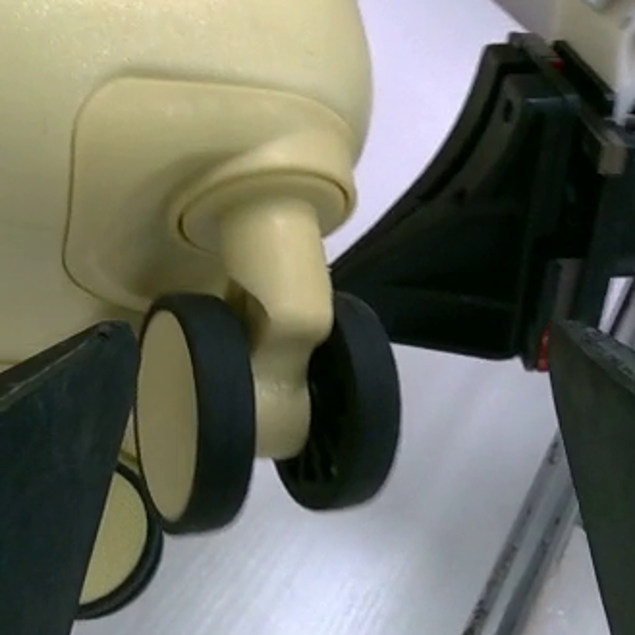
In a horizontally flipped copy of this photo, which side of the black-and-cream caster wheel at pixel (344, 464) would the cream-faced wheel at pixel (124, 560) be on: left or right?
Answer: Right.
If this image were a map with north pointing up, which of the black-and-cream caster wheel at pixel (344, 464) or the cream-faced wheel at pixel (124, 560) would lie further north?
Answer: The black-and-cream caster wheel.
